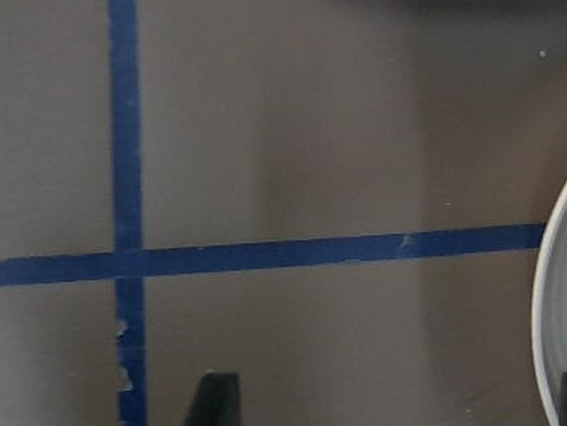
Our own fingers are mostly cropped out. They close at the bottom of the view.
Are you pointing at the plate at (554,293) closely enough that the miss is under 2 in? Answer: no
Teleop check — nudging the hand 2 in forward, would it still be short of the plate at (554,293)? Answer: yes
